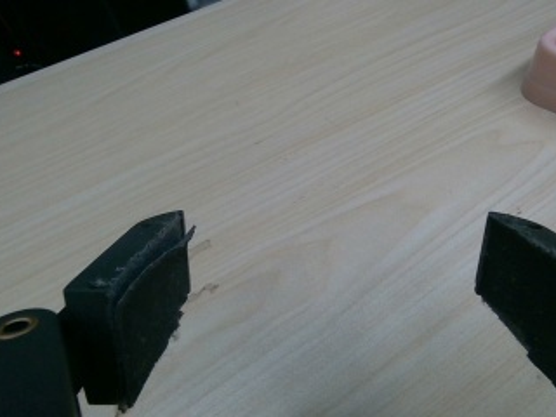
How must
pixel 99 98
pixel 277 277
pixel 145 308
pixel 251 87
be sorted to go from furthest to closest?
pixel 99 98 > pixel 251 87 > pixel 277 277 > pixel 145 308

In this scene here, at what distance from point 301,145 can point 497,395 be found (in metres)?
0.165

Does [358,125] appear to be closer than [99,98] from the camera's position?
Yes

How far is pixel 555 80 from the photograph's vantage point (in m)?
0.203

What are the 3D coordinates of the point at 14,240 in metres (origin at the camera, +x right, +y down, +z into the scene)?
(-0.156, 0.019, 0.233)

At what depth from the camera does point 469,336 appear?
144 millimetres

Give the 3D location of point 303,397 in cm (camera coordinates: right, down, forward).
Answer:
(1.0, 7.2, 14.3)

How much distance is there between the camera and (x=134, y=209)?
0.230 m

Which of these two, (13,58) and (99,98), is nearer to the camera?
(99,98)

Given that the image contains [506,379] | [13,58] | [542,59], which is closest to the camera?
[506,379]

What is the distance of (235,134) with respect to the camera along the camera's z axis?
10.15 inches

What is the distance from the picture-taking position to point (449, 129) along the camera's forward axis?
22.0 cm

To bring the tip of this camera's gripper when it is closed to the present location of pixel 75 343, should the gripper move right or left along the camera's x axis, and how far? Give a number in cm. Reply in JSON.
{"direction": "left", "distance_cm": 5.2}

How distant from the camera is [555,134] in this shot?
20.1 cm

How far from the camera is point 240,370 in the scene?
155mm

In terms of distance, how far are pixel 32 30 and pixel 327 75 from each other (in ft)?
4.593

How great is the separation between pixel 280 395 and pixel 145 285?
0.094m

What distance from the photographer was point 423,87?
25.0cm

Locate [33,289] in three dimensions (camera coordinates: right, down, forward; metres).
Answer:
(-0.128, 0.043, 0.206)

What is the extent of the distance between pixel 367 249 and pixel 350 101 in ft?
0.397

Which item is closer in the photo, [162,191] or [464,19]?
[162,191]

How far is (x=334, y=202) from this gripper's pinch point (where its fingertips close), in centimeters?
9.1

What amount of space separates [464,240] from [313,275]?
0.072 m

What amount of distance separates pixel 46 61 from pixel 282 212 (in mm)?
1484

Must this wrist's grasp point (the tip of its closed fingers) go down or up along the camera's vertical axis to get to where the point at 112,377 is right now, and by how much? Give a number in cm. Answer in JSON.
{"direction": "down", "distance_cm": 2.3}

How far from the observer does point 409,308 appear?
0.512ft

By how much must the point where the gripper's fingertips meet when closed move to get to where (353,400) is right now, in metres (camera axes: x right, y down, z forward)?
(0.012, 0.064, 0.026)
